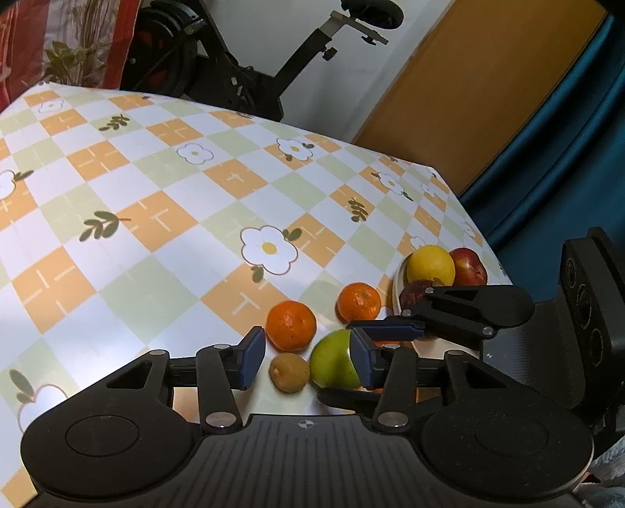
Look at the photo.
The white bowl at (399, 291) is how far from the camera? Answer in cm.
26.9 cm, roughly.
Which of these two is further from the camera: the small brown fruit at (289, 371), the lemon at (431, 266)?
Looks like the lemon.
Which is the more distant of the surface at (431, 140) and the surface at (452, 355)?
Farther: the surface at (431, 140)
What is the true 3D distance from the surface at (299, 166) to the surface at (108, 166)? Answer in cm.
23.5 cm or so.
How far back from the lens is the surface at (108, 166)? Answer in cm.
The camera is 22.6 cm from the surface at (108, 166).
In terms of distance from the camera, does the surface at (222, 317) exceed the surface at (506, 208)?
no
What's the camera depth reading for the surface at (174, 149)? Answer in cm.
It's roughly 28.2 cm from the lens.
